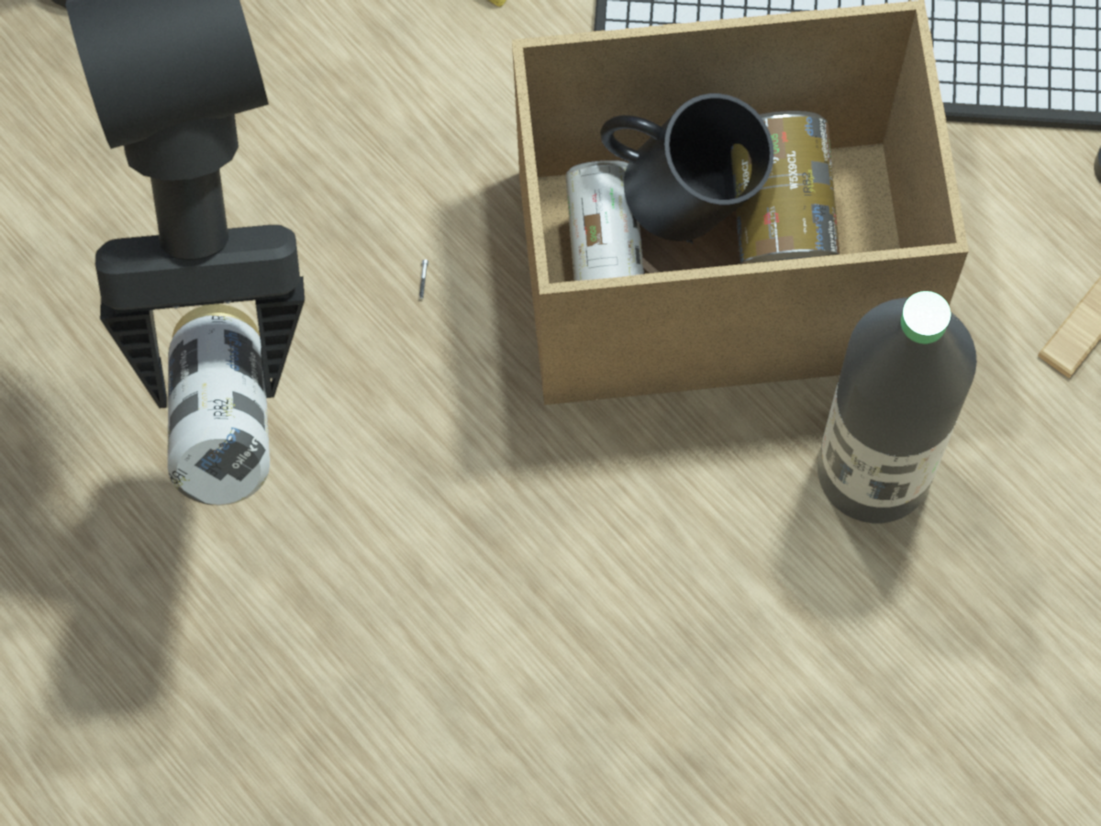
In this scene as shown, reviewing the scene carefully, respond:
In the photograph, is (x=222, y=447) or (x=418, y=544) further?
(x=418, y=544)

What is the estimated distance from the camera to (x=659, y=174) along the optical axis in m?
1.816

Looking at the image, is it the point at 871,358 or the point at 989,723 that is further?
the point at 989,723

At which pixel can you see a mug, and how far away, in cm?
(694, 161), 191.1 cm

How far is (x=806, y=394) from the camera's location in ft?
6.391

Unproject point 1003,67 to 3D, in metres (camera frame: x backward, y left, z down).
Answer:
(-2.028, -0.365, -0.279)

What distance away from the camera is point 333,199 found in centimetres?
201.0

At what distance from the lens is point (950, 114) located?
2.016 m

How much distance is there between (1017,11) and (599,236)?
1.389ft

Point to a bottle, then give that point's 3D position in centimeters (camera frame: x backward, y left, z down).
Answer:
(895, 407), at (-168.9, -23.2, -0.3)

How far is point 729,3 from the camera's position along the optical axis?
6.721 ft

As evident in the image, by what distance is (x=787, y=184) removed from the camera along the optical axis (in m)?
1.842

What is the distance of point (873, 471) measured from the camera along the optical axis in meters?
1.804

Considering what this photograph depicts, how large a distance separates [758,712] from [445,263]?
17.08 inches

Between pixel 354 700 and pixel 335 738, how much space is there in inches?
1.24

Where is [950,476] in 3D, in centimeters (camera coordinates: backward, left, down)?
(-192.3, -30.6, 4.9)

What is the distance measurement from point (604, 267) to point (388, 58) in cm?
30.2

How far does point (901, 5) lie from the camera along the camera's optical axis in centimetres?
181.6

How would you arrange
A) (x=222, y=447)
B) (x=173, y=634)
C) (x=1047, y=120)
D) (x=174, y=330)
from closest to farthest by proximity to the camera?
(x=222, y=447), (x=174, y=330), (x=173, y=634), (x=1047, y=120)
